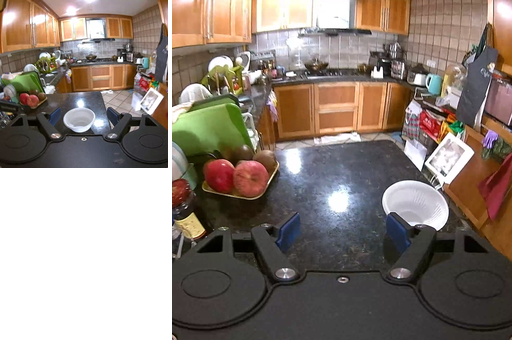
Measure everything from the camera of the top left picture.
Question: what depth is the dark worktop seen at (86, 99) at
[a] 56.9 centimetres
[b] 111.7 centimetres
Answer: a

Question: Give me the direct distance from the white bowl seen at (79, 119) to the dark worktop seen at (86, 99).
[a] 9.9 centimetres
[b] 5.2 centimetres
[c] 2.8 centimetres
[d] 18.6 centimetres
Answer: d

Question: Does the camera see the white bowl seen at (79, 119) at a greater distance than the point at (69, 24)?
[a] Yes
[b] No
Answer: b

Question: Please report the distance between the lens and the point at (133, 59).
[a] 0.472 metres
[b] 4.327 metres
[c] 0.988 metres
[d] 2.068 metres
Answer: d

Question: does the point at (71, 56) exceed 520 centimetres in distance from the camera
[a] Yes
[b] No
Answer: b

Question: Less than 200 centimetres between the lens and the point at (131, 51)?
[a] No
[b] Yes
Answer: a

